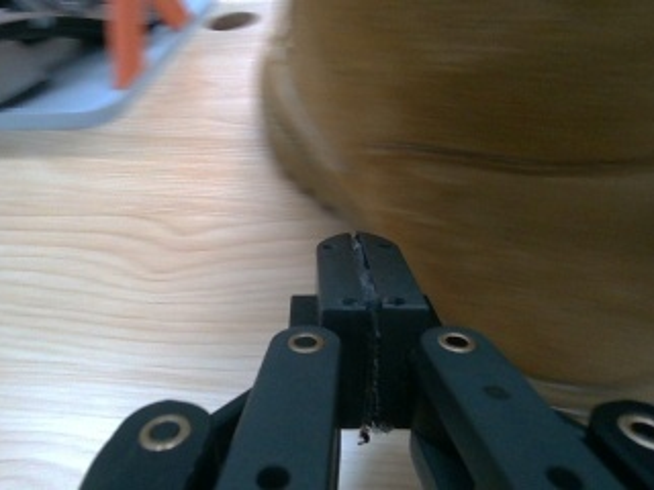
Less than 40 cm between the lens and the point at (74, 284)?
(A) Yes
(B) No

A

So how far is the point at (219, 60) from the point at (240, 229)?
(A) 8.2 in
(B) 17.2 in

A

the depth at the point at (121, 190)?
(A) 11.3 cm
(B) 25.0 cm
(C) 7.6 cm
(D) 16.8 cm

B

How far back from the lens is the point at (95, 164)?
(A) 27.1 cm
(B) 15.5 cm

A

